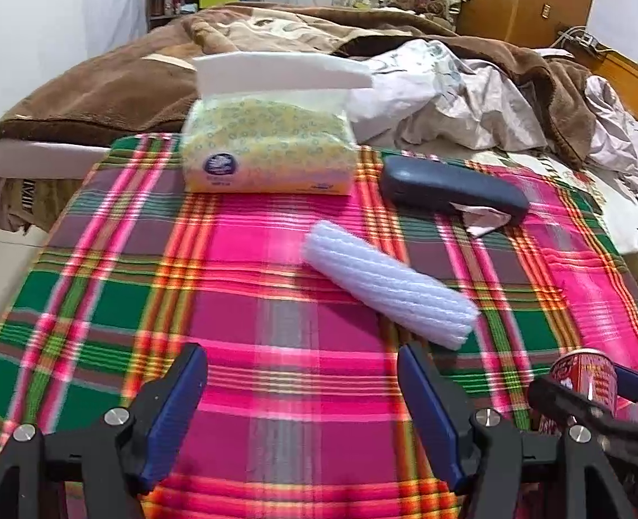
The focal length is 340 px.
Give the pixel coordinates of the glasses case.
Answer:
(450, 192)

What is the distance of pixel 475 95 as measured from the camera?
599 millimetres

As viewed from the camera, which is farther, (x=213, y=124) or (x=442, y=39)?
(x=442, y=39)

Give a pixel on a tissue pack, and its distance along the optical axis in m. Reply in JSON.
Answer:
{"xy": [269, 147], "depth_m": 0.244}

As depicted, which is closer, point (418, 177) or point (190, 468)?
point (190, 468)

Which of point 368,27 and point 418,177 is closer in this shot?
point 418,177

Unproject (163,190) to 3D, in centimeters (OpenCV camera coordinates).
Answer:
(-13.0, -5.8, 26.5)

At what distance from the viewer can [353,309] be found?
21.0 cm

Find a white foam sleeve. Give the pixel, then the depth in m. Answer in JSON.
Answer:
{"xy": [390, 284], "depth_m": 0.194}

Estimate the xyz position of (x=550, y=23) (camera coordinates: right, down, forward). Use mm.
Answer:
(1333, -1325, 1270)

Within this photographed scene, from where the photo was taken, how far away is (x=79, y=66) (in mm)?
464

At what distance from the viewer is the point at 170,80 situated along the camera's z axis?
439 millimetres

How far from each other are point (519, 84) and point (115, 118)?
2.785 feet

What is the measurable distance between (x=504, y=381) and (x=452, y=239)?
123 millimetres

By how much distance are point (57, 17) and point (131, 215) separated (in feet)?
5.000

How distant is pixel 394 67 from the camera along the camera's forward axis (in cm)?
51.7

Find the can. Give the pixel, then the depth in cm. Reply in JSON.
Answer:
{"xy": [585, 379], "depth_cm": 14.0}

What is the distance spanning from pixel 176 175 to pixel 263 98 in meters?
0.105

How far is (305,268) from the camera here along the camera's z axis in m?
0.227

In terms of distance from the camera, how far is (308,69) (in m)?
0.230

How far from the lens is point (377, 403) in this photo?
0.171m

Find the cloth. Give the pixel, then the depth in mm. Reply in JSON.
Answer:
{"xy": [110, 297], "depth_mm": 188}
